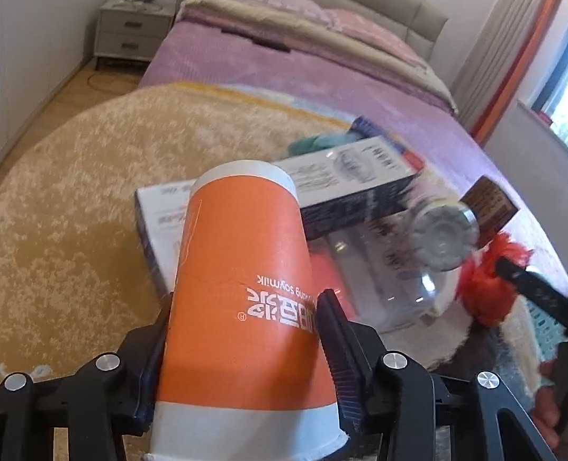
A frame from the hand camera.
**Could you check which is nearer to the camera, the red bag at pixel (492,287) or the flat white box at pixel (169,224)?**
the flat white box

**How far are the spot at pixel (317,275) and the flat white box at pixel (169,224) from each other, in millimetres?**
around 102 millimetres

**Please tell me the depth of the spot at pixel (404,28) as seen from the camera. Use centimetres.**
around 193.9 centimetres

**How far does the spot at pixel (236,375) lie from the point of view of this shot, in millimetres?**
around 82 millimetres

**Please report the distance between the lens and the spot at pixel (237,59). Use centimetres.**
around 104.2 centimetres

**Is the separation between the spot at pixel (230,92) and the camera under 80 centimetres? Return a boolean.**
true

